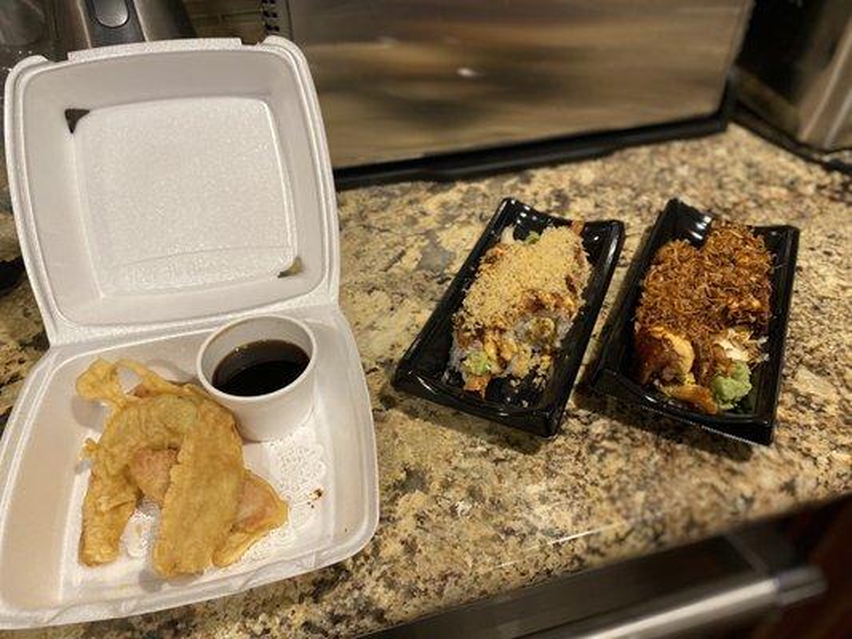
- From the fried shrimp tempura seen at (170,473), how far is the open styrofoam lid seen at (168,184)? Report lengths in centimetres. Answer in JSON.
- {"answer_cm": 19.9}
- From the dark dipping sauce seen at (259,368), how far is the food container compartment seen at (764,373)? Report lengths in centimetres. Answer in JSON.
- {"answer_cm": 32.6}
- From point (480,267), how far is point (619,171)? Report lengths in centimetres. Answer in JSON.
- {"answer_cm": 20.9}
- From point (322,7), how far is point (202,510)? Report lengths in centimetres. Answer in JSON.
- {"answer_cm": 36.7}
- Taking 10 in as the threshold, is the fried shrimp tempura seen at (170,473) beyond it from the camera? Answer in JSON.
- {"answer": true}
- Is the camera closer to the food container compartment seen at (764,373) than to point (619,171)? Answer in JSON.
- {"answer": true}
